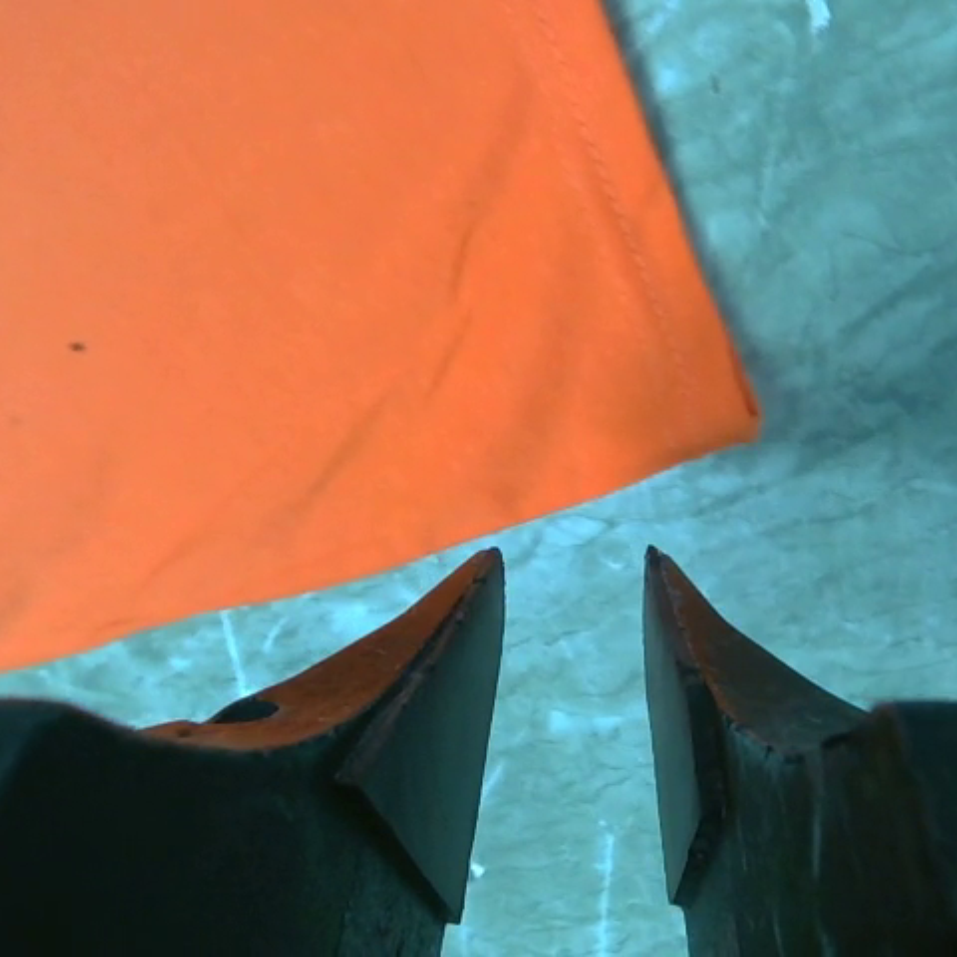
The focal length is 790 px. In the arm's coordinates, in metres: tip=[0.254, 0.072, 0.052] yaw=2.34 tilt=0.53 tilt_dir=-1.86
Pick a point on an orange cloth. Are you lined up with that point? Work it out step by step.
Orange cloth: at (327, 294)
Spot straight below the gripper: (628, 479)
Error right in the image ≈ -0.075 m
Error up in the image ≈ 0.041 m
Image right, in the arm's axes = (cos(yaw), sin(yaw)) = (cos(2.34), sin(2.34)) = (-0.696, 0.718)
Image up, in the arm's axes = (-sin(yaw), cos(yaw)) = (-0.718, -0.696)
Move = error right × image right + error up × image up = -0.075 × (-0.696, 0.718) + 0.041 × (-0.718, -0.696) = (0.023, -0.082) m
Goal = tip + move = (0.254, 0.072) + (0.023, -0.082) = (0.277, -0.010) m
Length of the move = √(0.023² + (-0.082)²) = 0.085 m
Lined up (within 0.02 m)? 0.085 ≥ 0.02, so no
